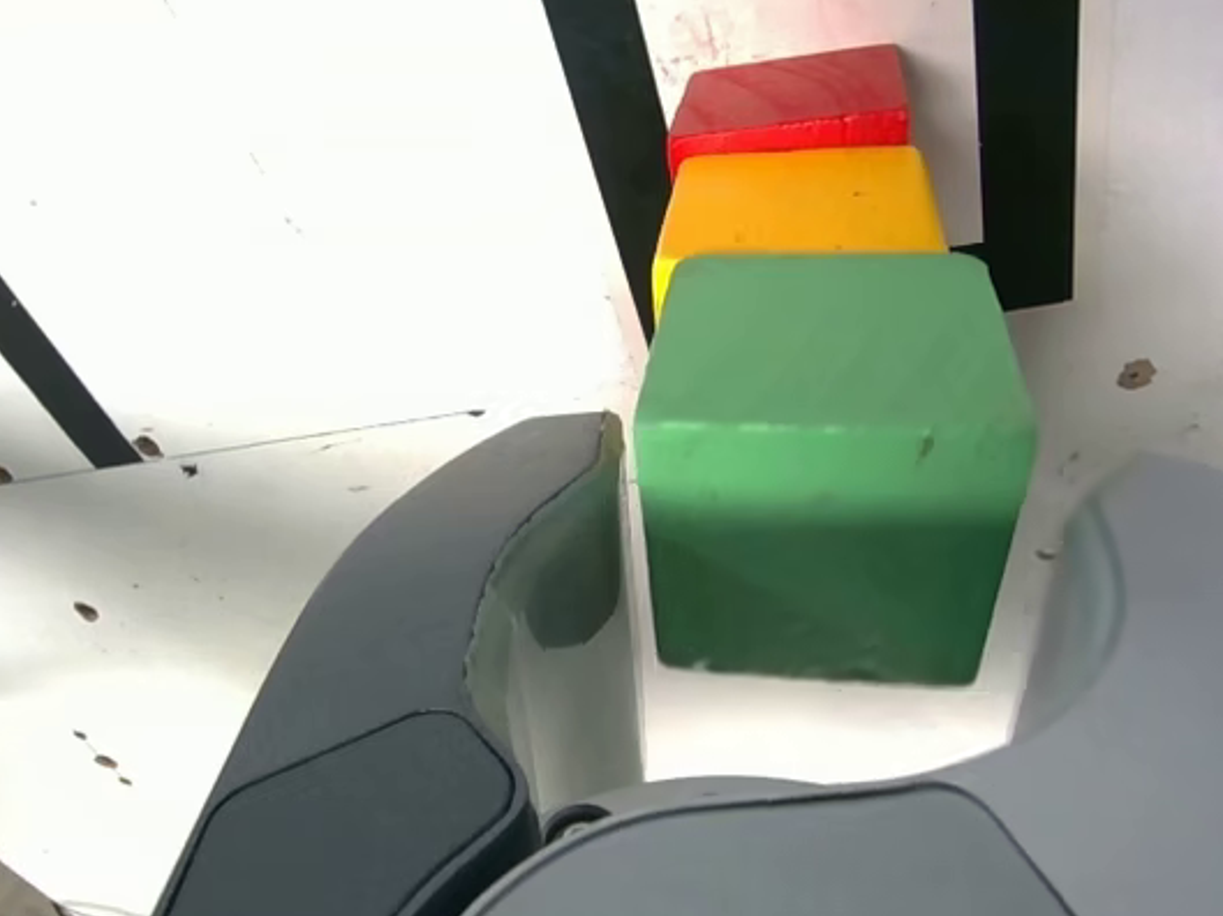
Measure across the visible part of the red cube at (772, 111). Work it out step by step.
Physical size ≈ 3.9 cm
Edge pixels: (671, 126), (904, 93)
Apparent size = √((904 - 671)² + (126 - 93)²) = 235 px
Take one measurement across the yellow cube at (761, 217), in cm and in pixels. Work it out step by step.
Physical size ≈ 4.3 cm
Edge pixels: (659, 244), (928, 176)
Apparent size = √((928 - 659)² + (244 - 176)²) = 277 px
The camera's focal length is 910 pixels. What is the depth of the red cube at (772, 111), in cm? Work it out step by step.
Depth = focal length × physical size / apparent size = 910 × 3.9 / 235 = 15.1 cm
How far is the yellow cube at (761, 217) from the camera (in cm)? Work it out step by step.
Depth = focal length × physical size / apparent size = 910 × 4.3 / 277 = 14.1 cm
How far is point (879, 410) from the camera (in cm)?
9.1
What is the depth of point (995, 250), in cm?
19.5
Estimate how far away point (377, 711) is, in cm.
7.6
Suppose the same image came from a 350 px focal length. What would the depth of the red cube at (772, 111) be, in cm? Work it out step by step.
Depth = focal length × physical size / apparent size = 350 × 3.9 / 235 = 5.8 cm
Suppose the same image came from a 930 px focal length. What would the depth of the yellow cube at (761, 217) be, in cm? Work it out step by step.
Depth = focal length × physical size / apparent size = 930 × 4.3 / 277 = 14.4 cm
